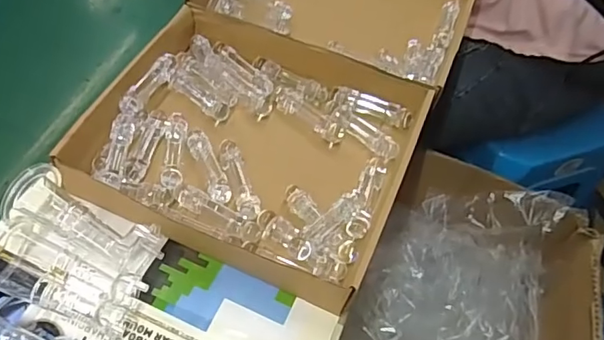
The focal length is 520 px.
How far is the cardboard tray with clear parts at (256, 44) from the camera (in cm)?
55.0
